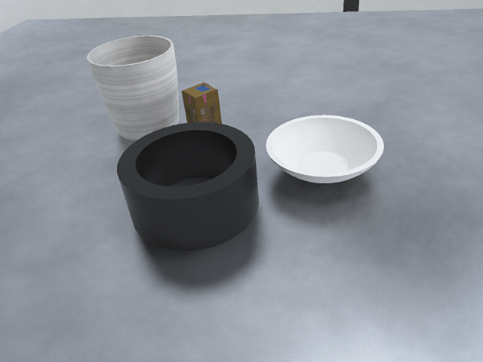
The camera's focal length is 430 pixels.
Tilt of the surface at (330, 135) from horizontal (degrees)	43
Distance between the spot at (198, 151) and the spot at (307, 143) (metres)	0.10
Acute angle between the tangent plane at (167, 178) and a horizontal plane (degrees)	90
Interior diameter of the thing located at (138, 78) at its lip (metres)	0.08
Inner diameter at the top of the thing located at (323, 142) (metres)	0.09
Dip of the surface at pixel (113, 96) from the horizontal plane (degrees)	85
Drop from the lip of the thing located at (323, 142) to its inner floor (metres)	0.02
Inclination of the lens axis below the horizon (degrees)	36
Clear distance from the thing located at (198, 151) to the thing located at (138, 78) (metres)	0.06
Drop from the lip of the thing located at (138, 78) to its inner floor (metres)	0.08
